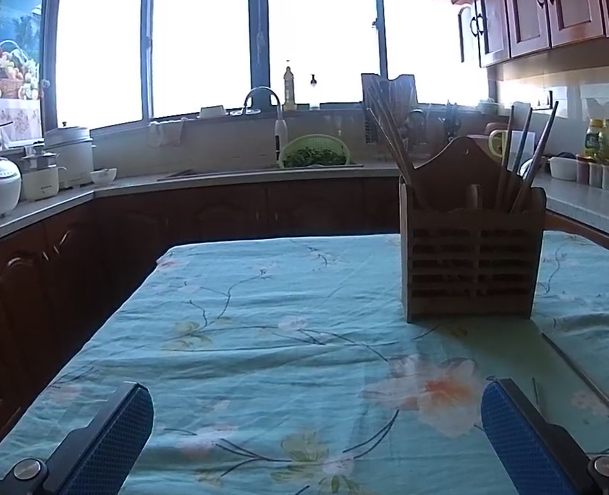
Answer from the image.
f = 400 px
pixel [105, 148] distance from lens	191 cm
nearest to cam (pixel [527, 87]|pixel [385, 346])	pixel [385, 346]
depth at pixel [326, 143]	172 cm
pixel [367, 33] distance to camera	194 cm
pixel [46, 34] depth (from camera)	181 cm
